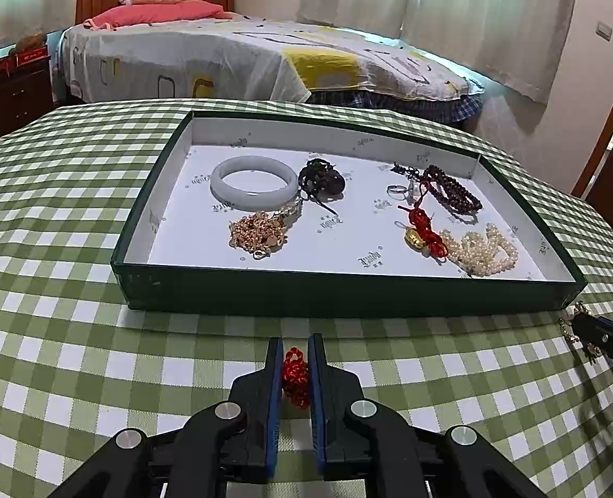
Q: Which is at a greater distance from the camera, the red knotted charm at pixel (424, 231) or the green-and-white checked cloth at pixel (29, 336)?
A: the red knotted charm
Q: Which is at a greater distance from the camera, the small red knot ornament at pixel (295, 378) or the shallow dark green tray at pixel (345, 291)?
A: the shallow dark green tray
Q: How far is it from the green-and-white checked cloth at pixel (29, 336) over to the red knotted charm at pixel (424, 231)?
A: 0.268 meters
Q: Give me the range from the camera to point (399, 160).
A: 0.335 meters
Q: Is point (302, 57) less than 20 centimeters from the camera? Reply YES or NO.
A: NO
